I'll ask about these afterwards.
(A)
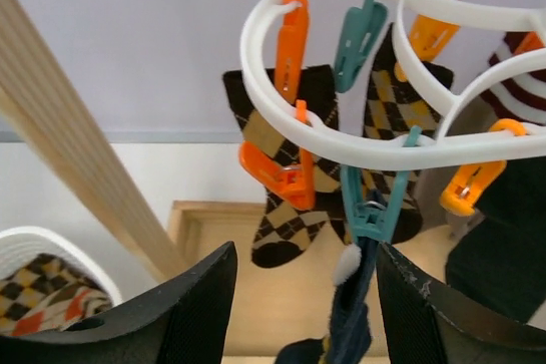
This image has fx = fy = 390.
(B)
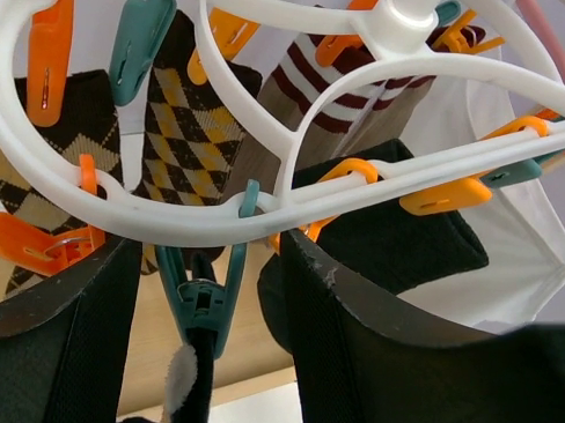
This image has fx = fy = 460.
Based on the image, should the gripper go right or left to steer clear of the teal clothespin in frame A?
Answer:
Left
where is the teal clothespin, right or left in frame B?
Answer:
Left
